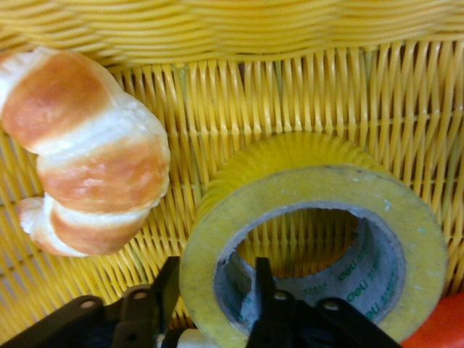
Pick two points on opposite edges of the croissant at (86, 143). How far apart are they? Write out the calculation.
Physical size ≈ 9.0 cm
Edge pixels: (69, 52), (107, 255)
Size in the image = √((107 - 69)² + (255 - 52)²) = 207 px
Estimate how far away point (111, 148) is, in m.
0.107
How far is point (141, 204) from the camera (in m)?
0.120
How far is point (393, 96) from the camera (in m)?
0.134
